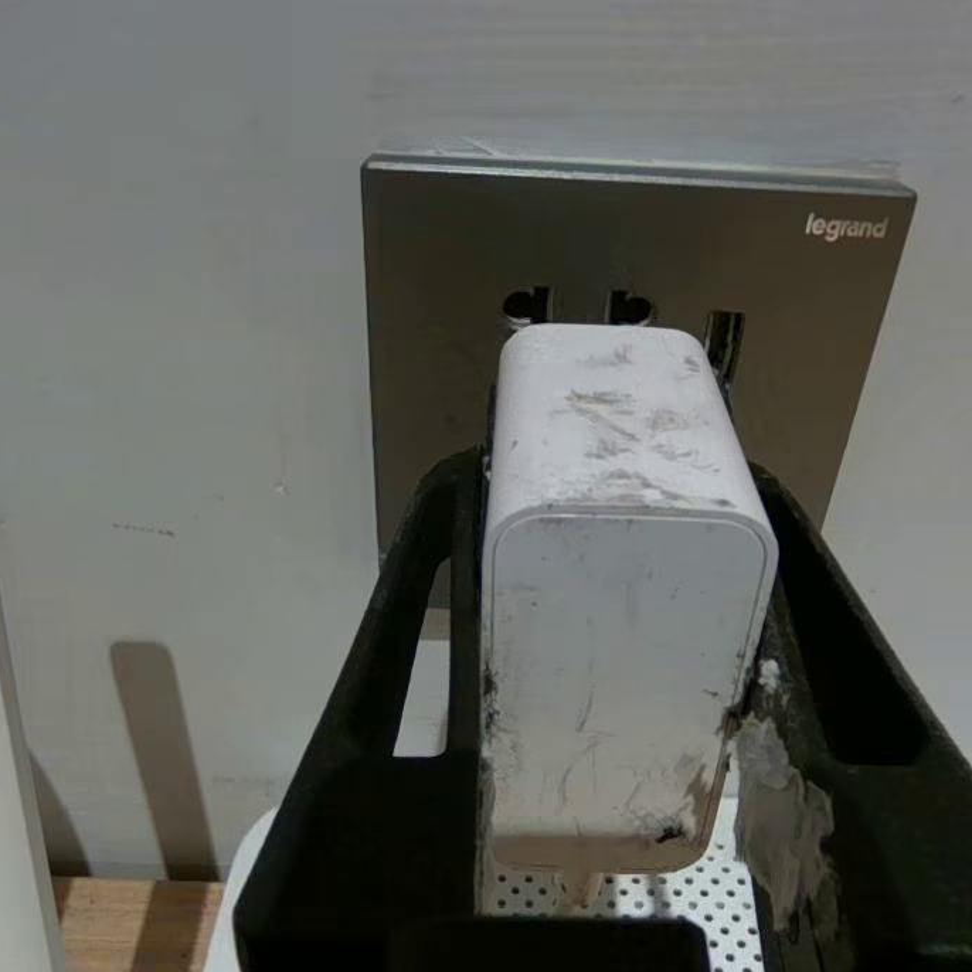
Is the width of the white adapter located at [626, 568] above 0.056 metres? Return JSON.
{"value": false}
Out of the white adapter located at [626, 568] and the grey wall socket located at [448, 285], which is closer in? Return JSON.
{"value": "white adapter"}
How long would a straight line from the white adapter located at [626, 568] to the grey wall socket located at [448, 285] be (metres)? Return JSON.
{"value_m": 0.074}
